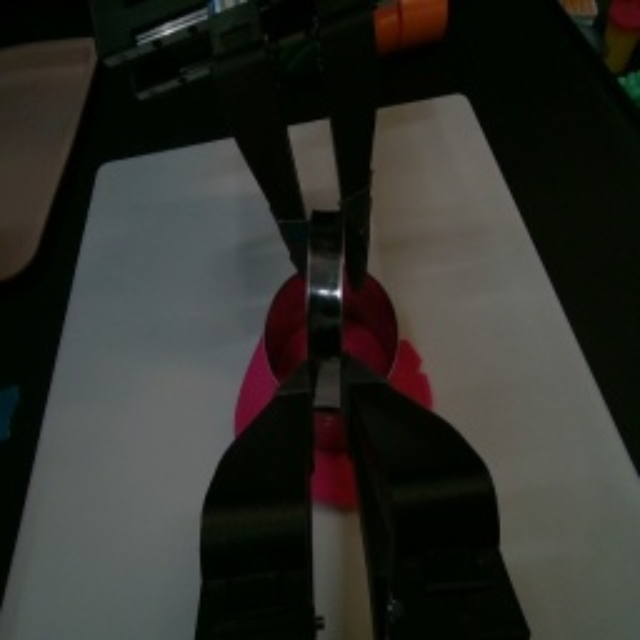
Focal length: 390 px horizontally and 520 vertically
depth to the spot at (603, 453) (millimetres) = 168
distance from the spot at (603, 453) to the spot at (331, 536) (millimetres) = 121
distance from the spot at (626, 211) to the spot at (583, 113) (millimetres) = 67
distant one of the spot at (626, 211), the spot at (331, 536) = spot at (626, 211)
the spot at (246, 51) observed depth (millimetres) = 142
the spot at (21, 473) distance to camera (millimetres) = 179
